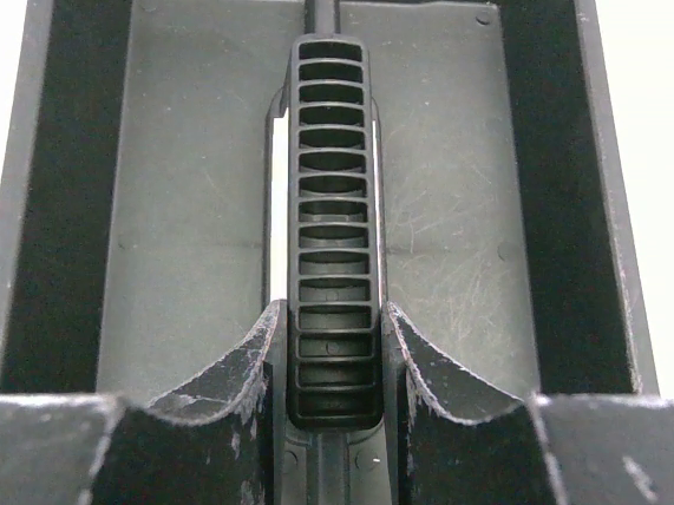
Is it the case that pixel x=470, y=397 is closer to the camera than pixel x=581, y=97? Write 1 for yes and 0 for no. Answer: 1
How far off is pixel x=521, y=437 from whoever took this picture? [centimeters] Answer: Approx. 4 cm
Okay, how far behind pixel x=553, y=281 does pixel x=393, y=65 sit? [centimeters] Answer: Approx. 3 cm
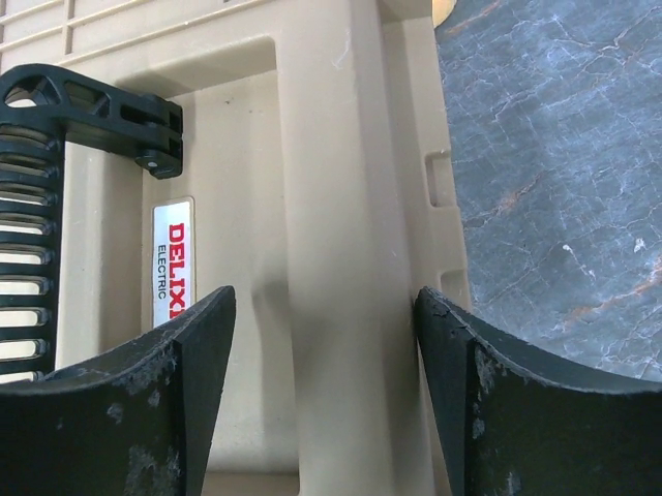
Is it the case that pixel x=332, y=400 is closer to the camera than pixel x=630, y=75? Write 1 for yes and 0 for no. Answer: 1
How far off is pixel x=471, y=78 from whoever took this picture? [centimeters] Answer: Approx. 35 cm
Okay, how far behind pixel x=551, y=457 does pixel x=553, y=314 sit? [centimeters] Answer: Approx. 25 cm
